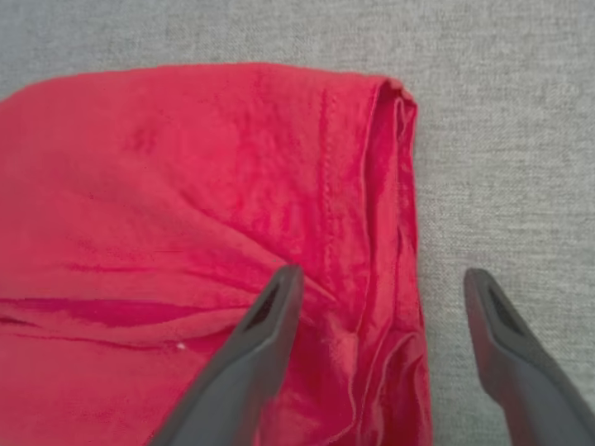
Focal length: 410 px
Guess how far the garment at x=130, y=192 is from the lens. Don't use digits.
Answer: Fourteen centimetres
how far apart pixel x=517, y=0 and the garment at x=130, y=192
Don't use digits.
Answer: Fourteen centimetres
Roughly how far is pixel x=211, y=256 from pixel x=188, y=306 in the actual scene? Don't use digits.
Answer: Two centimetres
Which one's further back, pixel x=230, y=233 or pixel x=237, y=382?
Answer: Pixel x=230, y=233
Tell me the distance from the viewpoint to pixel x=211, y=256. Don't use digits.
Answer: Fourteen centimetres
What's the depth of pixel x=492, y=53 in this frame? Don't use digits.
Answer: Twelve centimetres
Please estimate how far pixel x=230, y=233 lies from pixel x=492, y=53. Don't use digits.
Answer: Ten centimetres
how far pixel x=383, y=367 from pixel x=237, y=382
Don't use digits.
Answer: Five centimetres
